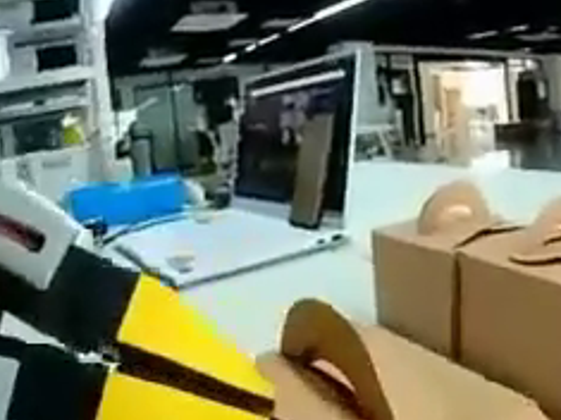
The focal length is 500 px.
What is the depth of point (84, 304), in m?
0.124
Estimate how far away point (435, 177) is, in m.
1.192
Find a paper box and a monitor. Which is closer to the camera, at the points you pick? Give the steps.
Paper box: at (414, 251), depth ≈ 34.8 cm
Monitor: at (280, 99), depth ≈ 81.5 cm
Compare the depths: 34.8 < 81.5
Answer: paper box
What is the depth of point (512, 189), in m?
0.965
